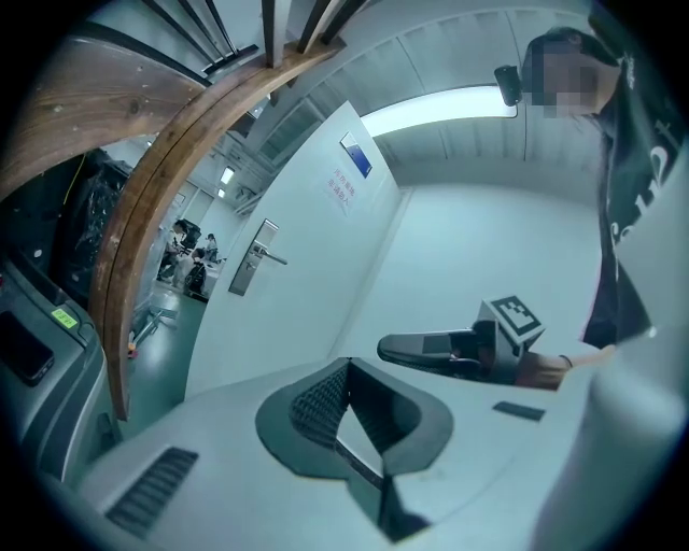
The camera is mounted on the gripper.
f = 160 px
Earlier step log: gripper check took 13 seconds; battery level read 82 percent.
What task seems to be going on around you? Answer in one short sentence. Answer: A person seems to be operating hand-held grippers near an open door, though the exact task isn't clear.
hey which is further back, the spot at pixel (379, 251) or the spot at pixel (265, 383) Answer: the spot at pixel (379, 251)
From the viewpoint of this shot, is the lock plate located at (249, 263) under 30 cm away? Return a boolean. Answer: false
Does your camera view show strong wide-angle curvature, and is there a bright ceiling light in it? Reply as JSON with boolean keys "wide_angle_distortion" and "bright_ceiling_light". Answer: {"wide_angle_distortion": true, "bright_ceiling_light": true}
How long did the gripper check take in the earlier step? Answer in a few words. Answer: 13 seconds
What is the direct line distance between the spot at pixel (379, 251) and the lock plate located at (249, 263) (centimeters)? Answer: about 93.9 cm
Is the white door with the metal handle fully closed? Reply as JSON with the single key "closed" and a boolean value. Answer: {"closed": false}
